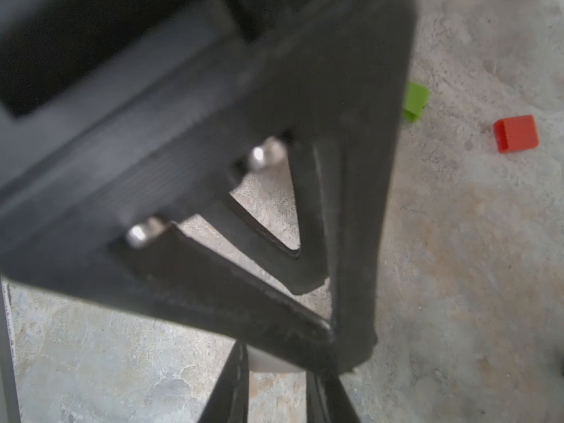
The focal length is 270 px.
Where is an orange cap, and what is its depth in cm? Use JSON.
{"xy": [517, 133], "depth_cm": 14.8}
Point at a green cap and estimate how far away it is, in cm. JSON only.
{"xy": [417, 102], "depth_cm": 15.2}
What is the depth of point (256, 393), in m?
0.148
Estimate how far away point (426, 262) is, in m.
0.150
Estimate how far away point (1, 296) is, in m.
0.167
